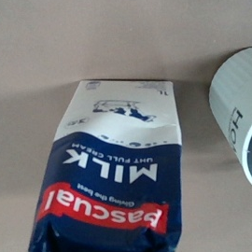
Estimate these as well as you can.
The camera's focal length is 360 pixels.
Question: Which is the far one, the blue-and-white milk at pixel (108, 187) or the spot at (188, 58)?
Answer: The spot at (188, 58)

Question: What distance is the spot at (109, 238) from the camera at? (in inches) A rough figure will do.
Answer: Roughly 5 in

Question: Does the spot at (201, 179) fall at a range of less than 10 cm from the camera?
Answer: No

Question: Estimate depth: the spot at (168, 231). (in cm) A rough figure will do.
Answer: Roughly 13 cm

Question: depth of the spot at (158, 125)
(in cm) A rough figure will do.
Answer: Roughly 20 cm

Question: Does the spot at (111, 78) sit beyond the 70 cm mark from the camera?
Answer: No

